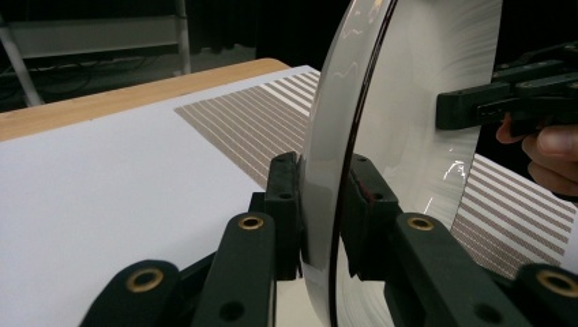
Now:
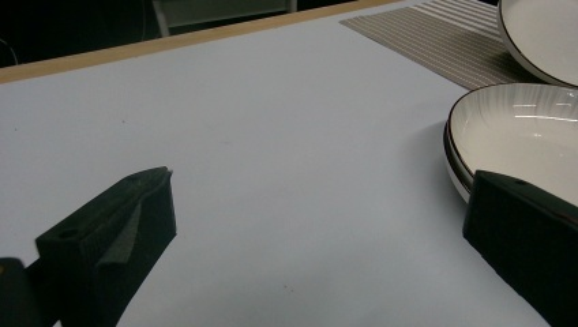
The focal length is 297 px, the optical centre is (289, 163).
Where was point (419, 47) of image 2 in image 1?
[254, 146]
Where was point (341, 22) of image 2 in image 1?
[176, 110]
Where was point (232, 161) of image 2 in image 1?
out of view
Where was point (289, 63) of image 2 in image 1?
[85, 182]
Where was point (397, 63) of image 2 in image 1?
[222, 174]
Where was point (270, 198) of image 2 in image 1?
out of view
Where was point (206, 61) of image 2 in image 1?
out of view
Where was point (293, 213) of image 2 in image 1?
out of view
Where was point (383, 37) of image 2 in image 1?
[218, 132]
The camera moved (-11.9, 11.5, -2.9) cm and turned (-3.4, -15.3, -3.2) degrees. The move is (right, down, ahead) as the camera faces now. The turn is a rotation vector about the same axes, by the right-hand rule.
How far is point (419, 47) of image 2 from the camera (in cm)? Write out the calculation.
Same point in image 1: (254, 146)
Lens distortion: small
Without the rotation = (254, 146) rotated by (3.4, 15.3, 3.2) degrees = (335, 128)
Shift in x = 335 - 419 = -84 px
Pixels from centre = 335 - 289 = 46 px
Depth = (focal length * move right - pixels from centre * move ahead) / shift = (297 * (-11.9) - 46 * (-2.9)) / (-84) = (-3534.3 - (-133.4)) / (-84) = -3400.9 / (-84) = 40.5 cm
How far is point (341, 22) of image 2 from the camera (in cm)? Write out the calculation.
Same point in image 1: (176, 110)
Lens distortion: small
Without the rotation = (176, 110) rotated by (3.4, 15.3, 3.2) degrees = (263, 91)
Shift in x = 263 - 341 = -78 px
Pixels from centre = 263 - 289 = -26 px
Depth = (focal length * move right - pixels from centre * move ahead) / shift = (297 * (-11.9) - (-26) * (-2.9)) / (-78) = (-3534.3 - 75.4) / (-78) = -3609.7 / (-78) = 46.3 cm
